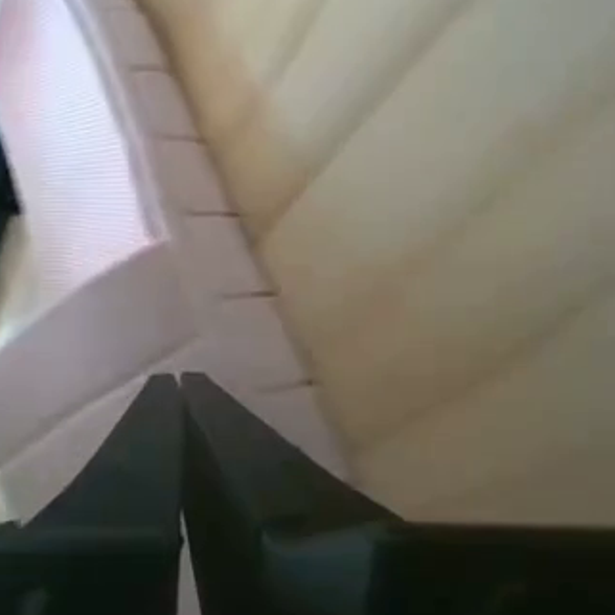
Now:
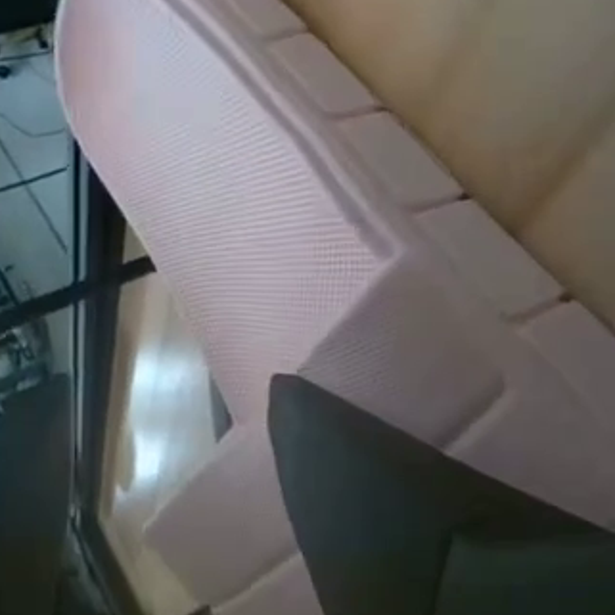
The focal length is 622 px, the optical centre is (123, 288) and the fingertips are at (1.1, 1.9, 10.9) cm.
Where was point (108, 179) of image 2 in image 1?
[12, 136]
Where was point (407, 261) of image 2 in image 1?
[167, 244]
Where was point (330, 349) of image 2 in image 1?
[96, 284]
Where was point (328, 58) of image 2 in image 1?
[173, 93]
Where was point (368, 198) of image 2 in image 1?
[160, 198]
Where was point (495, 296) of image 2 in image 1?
[216, 276]
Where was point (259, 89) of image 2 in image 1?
[117, 103]
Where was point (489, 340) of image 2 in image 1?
[200, 304]
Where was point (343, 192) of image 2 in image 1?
[145, 190]
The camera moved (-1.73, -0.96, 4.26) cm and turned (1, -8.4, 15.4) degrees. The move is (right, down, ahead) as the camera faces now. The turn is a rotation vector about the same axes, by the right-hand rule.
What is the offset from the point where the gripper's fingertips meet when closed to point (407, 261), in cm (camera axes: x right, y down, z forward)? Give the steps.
In image 1: (167, 244)
Lens distortion: small
With the camera's turn undone = (167, 244) rotated by (-1, 8.4, -15.4) degrees = (247, 231)
Shift in x = 247 - 407 = -160 px
Pixels from centre = 247 - 123 = 124 px
Depth = (focal length × move right - pixels from centre × move ahead) / shift = (622 × (-1.73) - 124 × 4.26) / (-160) = (-1076.06 - 528.24) / (-160) = -1604.3 / (-160) = 10.0 cm
Right of the camera = (x - centre x) × depth / focal length = (407 - 123) × 10.0 / 622 = 4.6 cm
Down from the camera = (y - centre y) × depth / focal length = (261 - 288) × 10.0 / 622 = -0.4 cm
Offset = (right, down, depth) - fingertips = (4.6, -0.4, 10.0) - (1.1, 1.9, 10.9) = (3.5, -2.3, -0.9) cm
Between the fingers? no
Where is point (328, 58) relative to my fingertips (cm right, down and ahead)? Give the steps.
In image 1: (173, 93)
Lens distortion: small
With the camera's turn undone = (173, 93) rotated by (-1, 8.4, -15.4) degrees = (211, 83)
Shift in x = 211 - 328 = -117 px
Pixels from centre = 211 - 123 = 88 px
Depth = (focal length × move right - pixels from centre × move ahead) / shift = (622 × (-1.73) - 88 × 4.26) / (-117) = (-1076.06 - 374.88) / (-117) = -1450.94 / (-117) = 12.4 cm
Right of the camera = (x - centre x) × depth / focal length = (328 - 123) × 12.4 / 622 = 4.1 cm
Down from the camera = (y - centre y) × depth / focal length = (58 - 288) × 12.4 / 622 = -4.6 cm
Offset = (right, down, depth) - fingertips = (4.1, -4.6, 12.4) - (1.1, 1.9, 10.9) = (3.0, -6.5, 1.5) cm
Between the fingers? no
